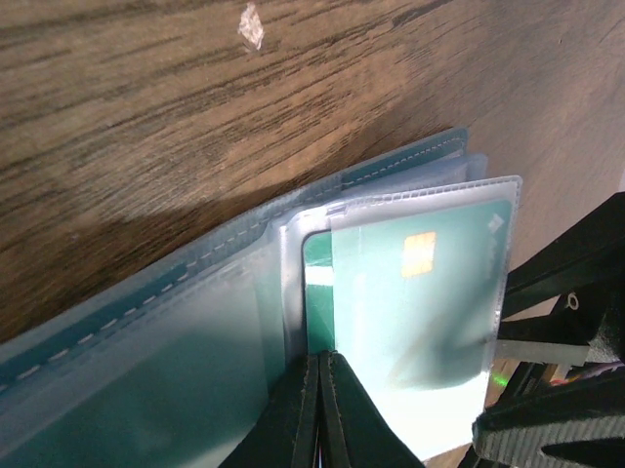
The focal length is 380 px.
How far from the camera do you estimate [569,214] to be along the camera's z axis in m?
0.290

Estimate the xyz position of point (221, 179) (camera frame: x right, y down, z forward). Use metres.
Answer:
(-0.016, -0.010, 0.066)

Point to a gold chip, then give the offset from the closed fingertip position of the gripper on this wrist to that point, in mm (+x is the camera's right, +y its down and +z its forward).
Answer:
[419,253], offset (23, -31, -6)

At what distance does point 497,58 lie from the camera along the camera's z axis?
0.127 m

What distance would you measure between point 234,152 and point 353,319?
0.047 metres

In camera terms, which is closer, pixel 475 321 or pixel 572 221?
pixel 475 321

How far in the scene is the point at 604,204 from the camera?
126 millimetres

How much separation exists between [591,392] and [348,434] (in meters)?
0.068

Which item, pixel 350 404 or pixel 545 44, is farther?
pixel 545 44

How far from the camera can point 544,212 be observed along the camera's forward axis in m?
0.233

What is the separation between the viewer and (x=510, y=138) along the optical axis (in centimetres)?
15.6

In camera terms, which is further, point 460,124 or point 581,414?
point 460,124

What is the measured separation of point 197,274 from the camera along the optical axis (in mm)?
65

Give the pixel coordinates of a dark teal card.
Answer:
[319,293]

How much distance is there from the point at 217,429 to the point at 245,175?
0.050 meters

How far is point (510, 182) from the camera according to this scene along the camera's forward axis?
0.296 feet

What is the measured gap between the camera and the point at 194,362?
0.223ft

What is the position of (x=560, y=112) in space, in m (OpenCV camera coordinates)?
(0.125, -0.064, 0.194)

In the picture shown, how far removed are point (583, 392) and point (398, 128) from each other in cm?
7.8
